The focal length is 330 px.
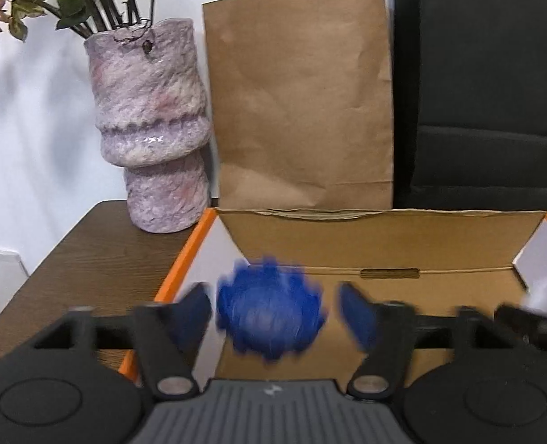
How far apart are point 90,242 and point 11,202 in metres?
0.370

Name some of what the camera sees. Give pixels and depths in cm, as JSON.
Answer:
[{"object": "open cardboard box", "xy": [365, 243], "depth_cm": 29.3}, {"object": "blue toothed disc", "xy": [269, 310], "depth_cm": 13.8}, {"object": "brown paper bag", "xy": [298, 96], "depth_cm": 33.6}, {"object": "black paper bag", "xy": [495, 87], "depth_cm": 26.0}]

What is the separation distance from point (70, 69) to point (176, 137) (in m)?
0.264

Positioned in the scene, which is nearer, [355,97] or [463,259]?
[463,259]

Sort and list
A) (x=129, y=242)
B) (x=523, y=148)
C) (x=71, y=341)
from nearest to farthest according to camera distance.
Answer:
1. (x=71, y=341)
2. (x=523, y=148)
3. (x=129, y=242)

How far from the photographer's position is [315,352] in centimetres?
23.9

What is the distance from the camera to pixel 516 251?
10.84 inches

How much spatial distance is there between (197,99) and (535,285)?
39.9cm

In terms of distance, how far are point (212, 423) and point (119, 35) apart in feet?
1.060

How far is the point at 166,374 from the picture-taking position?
6.4cm

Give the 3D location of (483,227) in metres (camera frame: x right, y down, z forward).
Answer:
(0.195, 0.007, 0.266)

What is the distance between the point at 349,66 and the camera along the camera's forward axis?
12.37 inches

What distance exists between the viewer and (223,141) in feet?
1.286

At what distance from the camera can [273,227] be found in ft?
0.968

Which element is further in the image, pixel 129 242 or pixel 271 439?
pixel 129 242

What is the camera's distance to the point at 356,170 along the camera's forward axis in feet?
1.178

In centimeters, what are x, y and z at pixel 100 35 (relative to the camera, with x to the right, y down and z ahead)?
(-16.9, -17.9, 25.4)

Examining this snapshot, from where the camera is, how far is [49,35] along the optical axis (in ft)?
1.217
